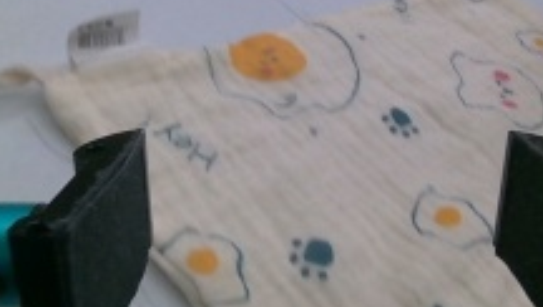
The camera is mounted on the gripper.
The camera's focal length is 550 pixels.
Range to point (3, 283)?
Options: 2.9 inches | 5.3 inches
2.9 inches
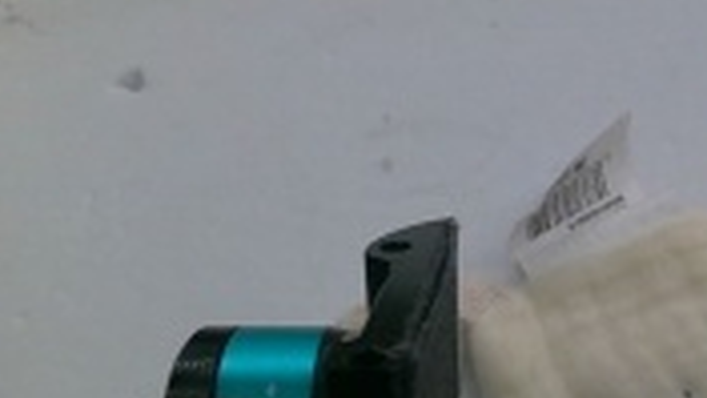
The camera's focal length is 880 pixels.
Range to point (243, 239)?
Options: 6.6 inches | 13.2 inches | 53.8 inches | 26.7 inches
6.6 inches
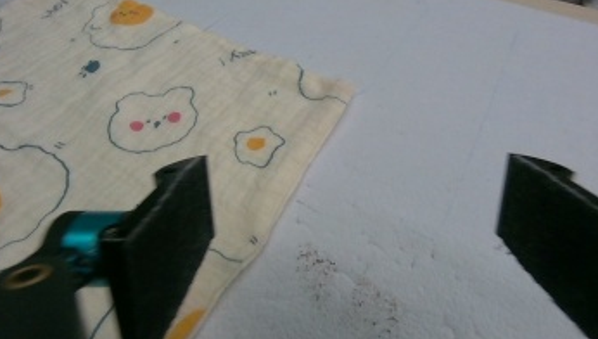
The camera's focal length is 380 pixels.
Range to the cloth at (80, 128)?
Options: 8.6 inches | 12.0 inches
8.6 inches
